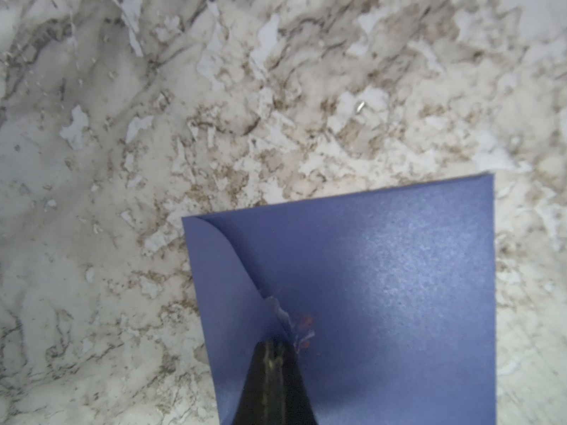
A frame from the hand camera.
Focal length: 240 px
### Which is nearest the camera out of pixel <400, 162> and pixel <211, 400>?
pixel <400, 162>

### Under 4.2 centimeters from the camera, pixel <475, 114>? Write 1 for yes and 0 for no.
0

### Report the depth value at pixel <509, 23>. I need it in cm. Roughly is fine.
7

### Let me know the depth of pixel <391, 222>. I need it in cm. Roughly is fine.
8

### what is distance of pixel <273, 393> to the camera
I need it in cm. Roughly is fine.
7

### how far apart pixel <211, 400> and pixel <509, 23>
I need it in cm. Roughly is fine.
16

